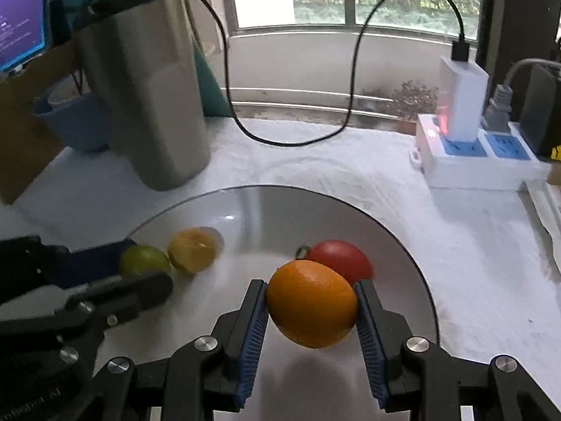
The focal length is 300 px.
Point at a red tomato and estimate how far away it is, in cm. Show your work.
Pixel: (343, 258)
Opposite edges: (317, 243), (372, 277)
Size in pixels = √((372 − 317)² + (277 − 243)²) = 65 px
Actual size ≈ 3.1 cm
Depth = focal length × actual size ÷ size in pixels = 300 × 3.1 ÷ 65 = 14.3 cm
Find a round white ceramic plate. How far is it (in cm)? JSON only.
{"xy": [412, 280], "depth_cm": 12.8}
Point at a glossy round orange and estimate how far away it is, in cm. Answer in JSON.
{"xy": [311, 304], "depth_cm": 10.0}
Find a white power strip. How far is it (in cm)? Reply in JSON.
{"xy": [470, 162], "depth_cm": 19.6}
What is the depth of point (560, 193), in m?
0.17
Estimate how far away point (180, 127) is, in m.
0.21
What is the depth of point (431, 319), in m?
0.11
